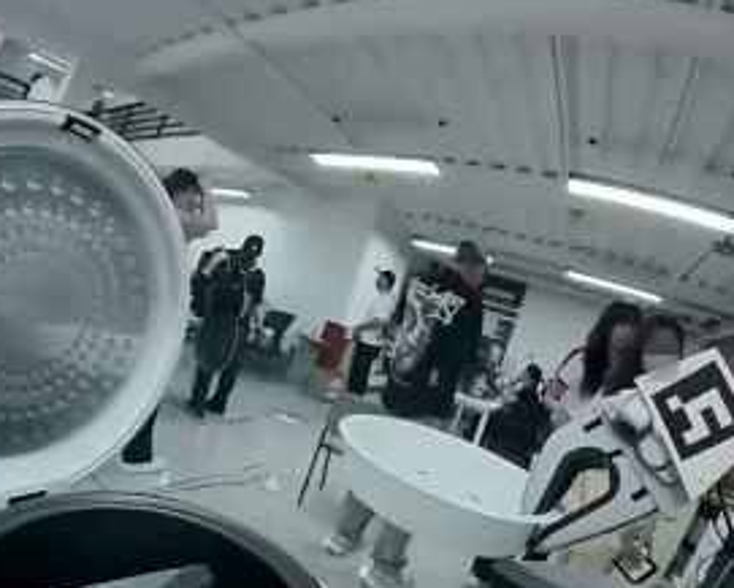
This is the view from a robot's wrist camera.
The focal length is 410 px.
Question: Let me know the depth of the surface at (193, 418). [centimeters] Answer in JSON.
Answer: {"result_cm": 306.5}

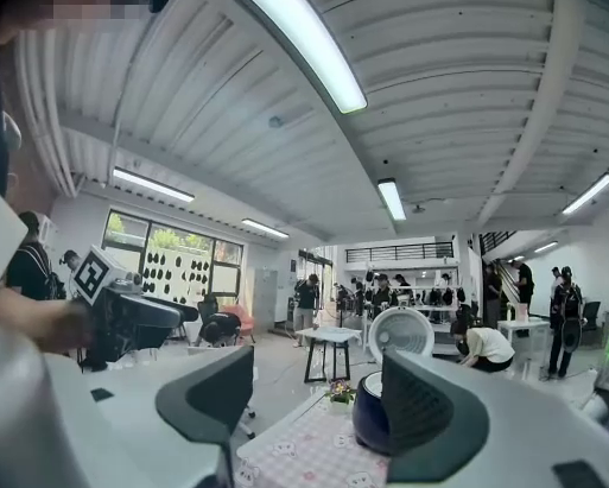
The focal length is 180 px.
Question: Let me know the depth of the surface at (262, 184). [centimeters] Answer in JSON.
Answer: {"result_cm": 280.7}

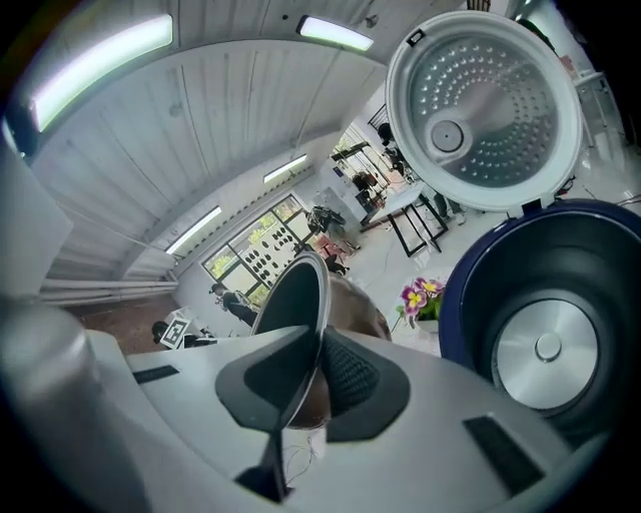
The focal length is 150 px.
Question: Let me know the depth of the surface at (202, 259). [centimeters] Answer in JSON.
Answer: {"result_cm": 351.8}

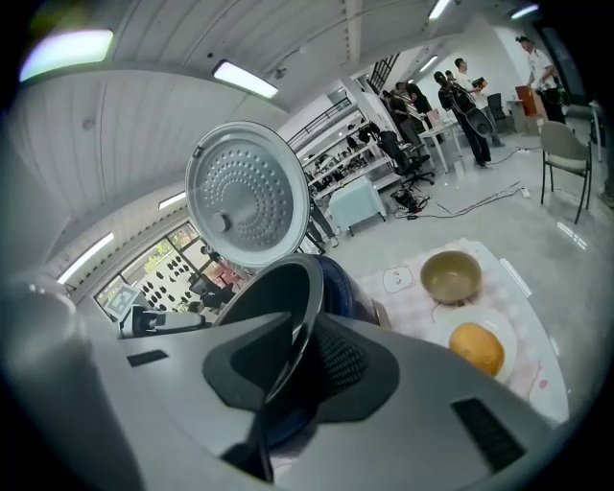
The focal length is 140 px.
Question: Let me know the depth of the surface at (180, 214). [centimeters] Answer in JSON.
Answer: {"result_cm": 352.8}

